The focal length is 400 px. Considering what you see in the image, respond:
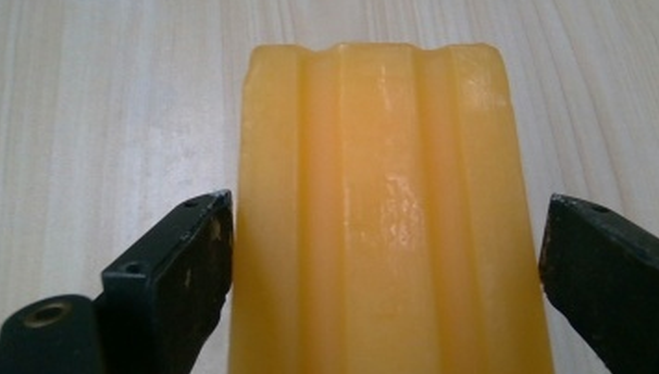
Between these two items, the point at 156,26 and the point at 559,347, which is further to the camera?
the point at 156,26

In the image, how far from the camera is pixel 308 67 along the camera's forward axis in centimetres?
9.4

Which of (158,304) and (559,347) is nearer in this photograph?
(158,304)

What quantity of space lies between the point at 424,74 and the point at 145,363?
9.2 cm

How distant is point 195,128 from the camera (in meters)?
0.198

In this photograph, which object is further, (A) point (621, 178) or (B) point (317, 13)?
(B) point (317, 13)

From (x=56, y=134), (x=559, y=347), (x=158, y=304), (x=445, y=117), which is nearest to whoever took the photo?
(x=158, y=304)

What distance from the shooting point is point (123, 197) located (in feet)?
0.621

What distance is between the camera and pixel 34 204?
0.190 m

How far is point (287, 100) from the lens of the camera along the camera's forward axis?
0.090m

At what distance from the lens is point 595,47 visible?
202 mm

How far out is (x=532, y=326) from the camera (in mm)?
76

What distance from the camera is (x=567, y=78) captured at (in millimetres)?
198

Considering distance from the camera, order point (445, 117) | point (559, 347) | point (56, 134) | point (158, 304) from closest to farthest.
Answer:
1. point (158, 304)
2. point (445, 117)
3. point (559, 347)
4. point (56, 134)

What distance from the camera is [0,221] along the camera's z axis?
188mm

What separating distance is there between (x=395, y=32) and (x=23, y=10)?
0.653 ft

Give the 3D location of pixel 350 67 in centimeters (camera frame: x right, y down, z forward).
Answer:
(0.6, -3.1, 10.3)

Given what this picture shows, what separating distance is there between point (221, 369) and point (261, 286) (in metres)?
0.107

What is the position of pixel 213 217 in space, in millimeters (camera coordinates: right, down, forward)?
(-24, 6, 85)

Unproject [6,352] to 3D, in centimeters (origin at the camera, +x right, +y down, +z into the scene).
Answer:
(-4.3, 2.2, 5.5)
